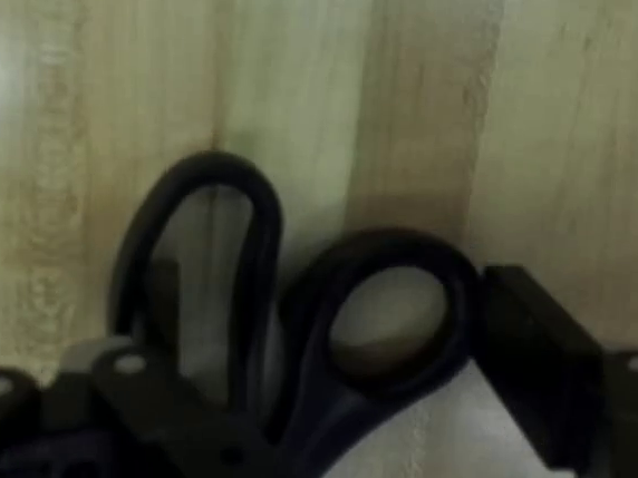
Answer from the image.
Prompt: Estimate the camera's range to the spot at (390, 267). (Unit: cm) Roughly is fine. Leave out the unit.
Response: 17

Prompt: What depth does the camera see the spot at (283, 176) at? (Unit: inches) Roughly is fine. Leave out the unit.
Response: 6

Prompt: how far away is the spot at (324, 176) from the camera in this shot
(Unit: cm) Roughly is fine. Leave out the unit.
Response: 17

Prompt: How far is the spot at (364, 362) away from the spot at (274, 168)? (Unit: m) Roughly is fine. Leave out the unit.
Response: 0.05

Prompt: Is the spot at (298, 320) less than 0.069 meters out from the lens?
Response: Nope.

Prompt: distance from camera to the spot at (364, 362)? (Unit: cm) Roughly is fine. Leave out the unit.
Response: 18

